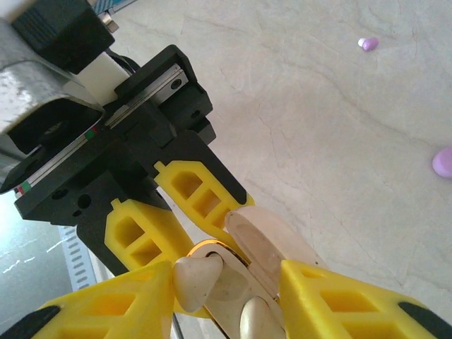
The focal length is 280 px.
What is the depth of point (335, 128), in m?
0.399
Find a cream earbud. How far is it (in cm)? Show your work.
Pixel: (200, 279)
Edges: (198, 257), (198, 309)
Size in the image = 309 - 257 = 52 px
True size ≈ 1.7 cm
Distance = focal length · true size / size in the image = 280 · 1.7 / 52 = 9.2 cm
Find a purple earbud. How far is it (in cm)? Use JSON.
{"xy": [367, 42], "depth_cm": 41.2}
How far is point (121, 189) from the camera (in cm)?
11.1
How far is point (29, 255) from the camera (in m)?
0.440
